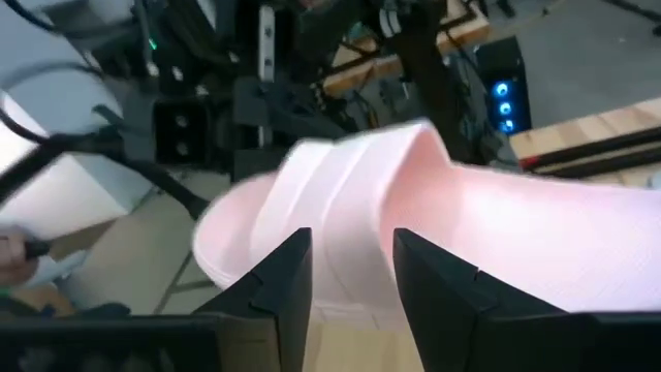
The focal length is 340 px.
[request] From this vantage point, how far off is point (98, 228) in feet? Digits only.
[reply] 11.9
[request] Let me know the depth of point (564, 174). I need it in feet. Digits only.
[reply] 2.0
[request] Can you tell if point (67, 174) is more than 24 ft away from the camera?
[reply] no
